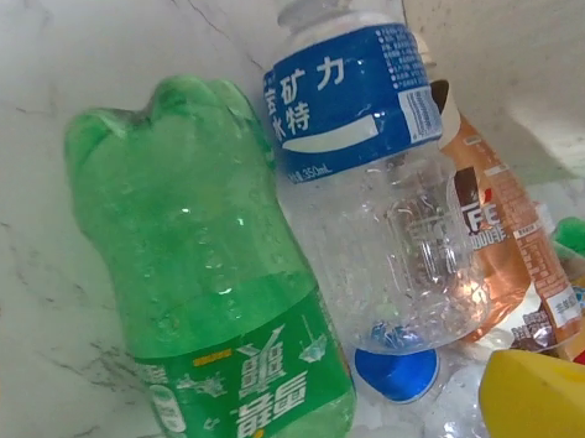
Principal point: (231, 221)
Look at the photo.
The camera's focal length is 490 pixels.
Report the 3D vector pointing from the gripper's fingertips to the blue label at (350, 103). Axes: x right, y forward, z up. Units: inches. (1.6, 2.9, 2.8)
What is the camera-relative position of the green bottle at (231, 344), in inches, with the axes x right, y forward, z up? (0.0, 4.8, -1.2)
